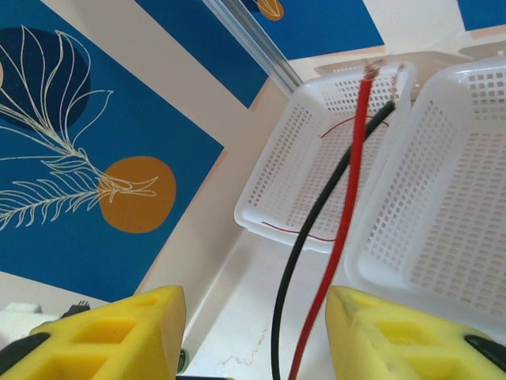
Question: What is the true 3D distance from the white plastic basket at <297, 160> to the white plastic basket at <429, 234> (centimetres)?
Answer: 30.9

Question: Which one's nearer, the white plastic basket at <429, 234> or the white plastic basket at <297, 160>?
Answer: white plastic basket at <429, 234>

